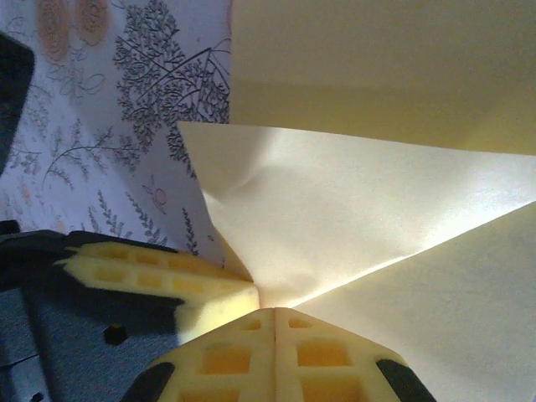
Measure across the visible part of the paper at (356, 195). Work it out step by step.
Physical size ≈ 4.3 cm
Opposite edges: (350, 282), (360, 138)
Apparent size = √((360 − 350)² + (282 − 138)²) = 144 px
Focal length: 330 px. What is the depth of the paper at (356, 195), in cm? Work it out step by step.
Depth = focal length × physical size ÷ apparent size = 330 × 4.3 ÷ 144 = 9.9 cm
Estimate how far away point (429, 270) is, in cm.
8.4
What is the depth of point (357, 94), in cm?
8.5
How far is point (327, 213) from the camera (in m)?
0.09
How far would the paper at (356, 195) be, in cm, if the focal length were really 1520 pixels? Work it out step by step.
Depth = focal length × physical size ÷ apparent size = 1520 × 4.3 ÷ 144 = 45.4 cm
